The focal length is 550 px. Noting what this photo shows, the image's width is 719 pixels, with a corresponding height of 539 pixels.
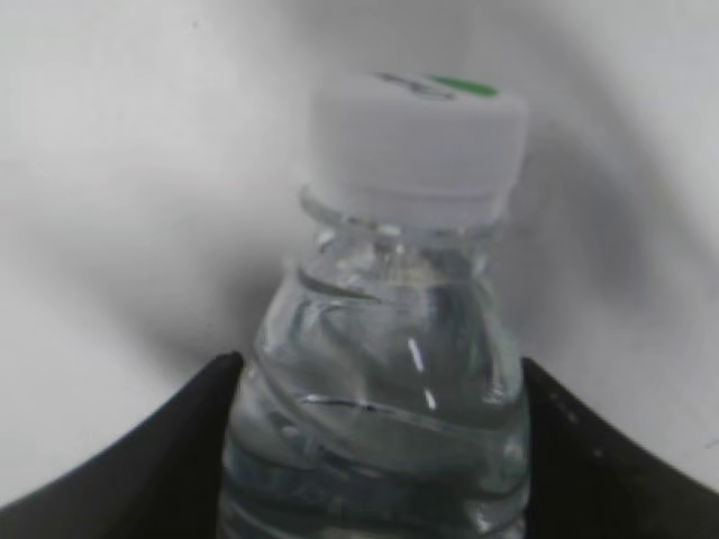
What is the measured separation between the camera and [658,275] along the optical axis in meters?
0.133

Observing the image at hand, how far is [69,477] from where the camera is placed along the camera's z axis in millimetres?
74

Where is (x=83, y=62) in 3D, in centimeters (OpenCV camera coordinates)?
(-5.3, -3.6, 10.8)

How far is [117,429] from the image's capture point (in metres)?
0.143

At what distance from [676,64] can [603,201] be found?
3.1cm

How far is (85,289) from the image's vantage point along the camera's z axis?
0.416ft

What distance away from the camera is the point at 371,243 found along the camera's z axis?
0.122 metres

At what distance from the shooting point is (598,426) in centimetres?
8.9

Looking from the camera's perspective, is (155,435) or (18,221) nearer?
(155,435)

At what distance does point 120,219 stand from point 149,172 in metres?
0.013

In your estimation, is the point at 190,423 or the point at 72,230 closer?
the point at 190,423

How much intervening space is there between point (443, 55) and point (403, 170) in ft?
0.078

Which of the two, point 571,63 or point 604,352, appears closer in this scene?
point 571,63

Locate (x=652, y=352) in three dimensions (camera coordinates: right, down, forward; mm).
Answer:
(74, 26, 142)

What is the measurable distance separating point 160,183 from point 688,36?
11.2cm

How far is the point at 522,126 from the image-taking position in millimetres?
116

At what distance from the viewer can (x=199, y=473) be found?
3.60 inches

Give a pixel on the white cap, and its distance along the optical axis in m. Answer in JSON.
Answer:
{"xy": [418, 140], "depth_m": 0.114}
